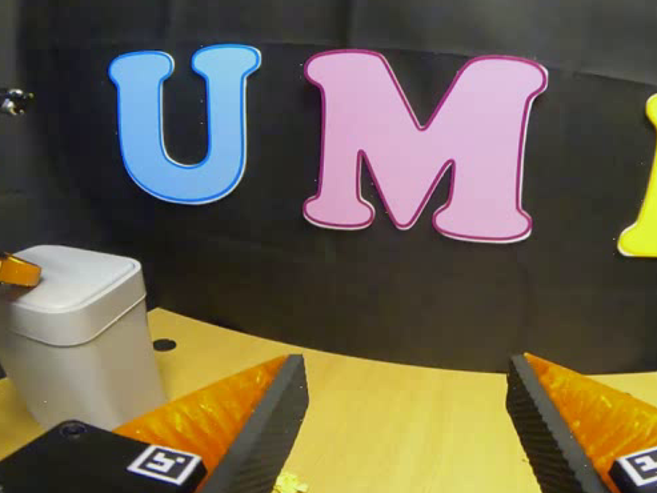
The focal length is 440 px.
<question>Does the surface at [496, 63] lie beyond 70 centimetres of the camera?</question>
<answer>Nope.</answer>
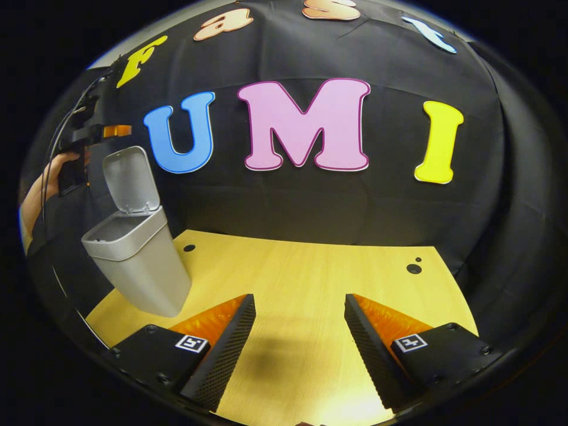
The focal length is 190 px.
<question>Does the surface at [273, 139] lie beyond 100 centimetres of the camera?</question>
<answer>Nope.</answer>
